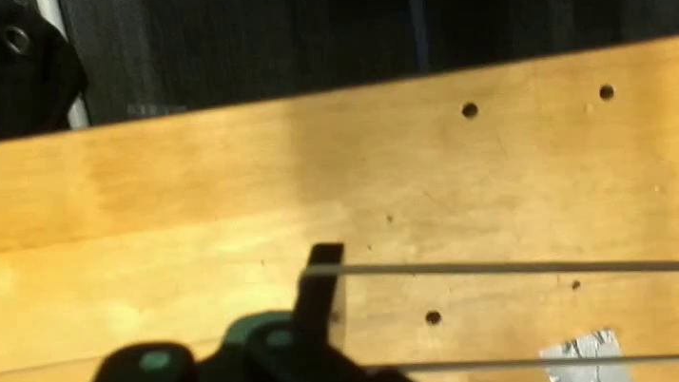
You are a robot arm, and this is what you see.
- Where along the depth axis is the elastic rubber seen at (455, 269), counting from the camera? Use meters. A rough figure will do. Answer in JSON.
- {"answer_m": 0.43}
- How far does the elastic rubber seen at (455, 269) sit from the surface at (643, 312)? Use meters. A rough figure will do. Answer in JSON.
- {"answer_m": 0.12}
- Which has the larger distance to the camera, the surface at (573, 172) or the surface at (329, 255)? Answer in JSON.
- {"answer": "surface at (573, 172)"}
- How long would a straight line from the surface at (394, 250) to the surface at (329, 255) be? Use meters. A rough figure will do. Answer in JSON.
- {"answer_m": 0.28}
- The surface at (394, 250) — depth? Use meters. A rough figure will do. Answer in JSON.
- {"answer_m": 0.43}
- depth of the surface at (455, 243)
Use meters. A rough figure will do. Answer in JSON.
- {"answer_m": 0.42}
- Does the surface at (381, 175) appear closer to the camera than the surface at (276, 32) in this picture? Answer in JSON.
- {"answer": true}
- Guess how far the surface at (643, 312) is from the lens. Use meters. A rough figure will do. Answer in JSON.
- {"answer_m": 0.42}
